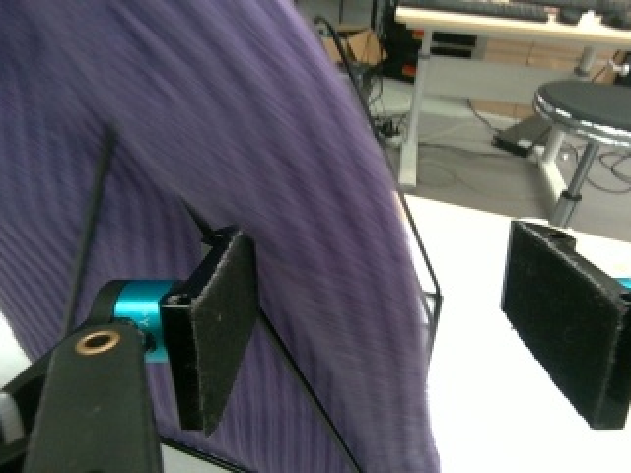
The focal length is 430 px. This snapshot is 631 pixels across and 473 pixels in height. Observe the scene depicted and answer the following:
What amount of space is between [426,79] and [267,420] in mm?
1713

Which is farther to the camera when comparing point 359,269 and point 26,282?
point 26,282

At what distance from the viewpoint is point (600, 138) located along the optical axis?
817 millimetres

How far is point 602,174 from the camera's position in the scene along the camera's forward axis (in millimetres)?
1843

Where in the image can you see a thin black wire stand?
[438,300]

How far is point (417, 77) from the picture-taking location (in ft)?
5.449

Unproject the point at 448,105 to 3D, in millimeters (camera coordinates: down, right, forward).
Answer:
(-759, 771, 2436)

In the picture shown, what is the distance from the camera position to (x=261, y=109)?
0.087 meters

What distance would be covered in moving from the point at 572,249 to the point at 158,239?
11.8 centimetres

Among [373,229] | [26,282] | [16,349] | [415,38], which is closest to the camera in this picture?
[373,229]

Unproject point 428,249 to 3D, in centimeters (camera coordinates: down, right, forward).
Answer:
(1.1, 9.6, 35.9)

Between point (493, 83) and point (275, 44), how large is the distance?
5.897 ft

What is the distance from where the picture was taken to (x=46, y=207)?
0.146 metres

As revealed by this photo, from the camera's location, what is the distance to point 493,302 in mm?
309

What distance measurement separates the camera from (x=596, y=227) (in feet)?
4.966

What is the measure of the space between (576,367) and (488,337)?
0.222m

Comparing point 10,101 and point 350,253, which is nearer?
point 350,253

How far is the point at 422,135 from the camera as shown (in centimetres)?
212.3
